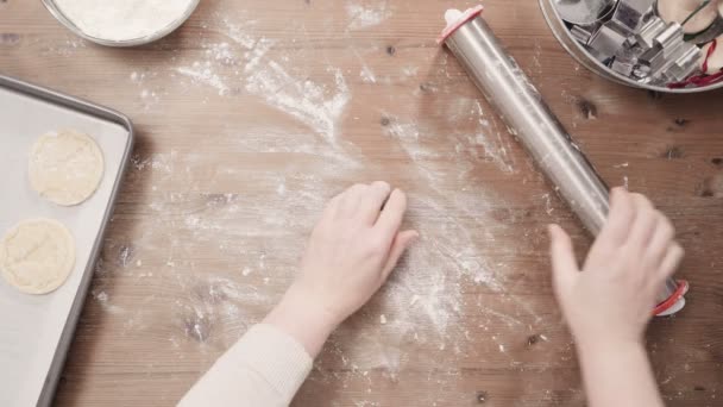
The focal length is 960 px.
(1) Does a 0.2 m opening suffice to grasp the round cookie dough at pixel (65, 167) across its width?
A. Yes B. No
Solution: A
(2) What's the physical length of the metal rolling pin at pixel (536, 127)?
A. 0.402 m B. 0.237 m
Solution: A
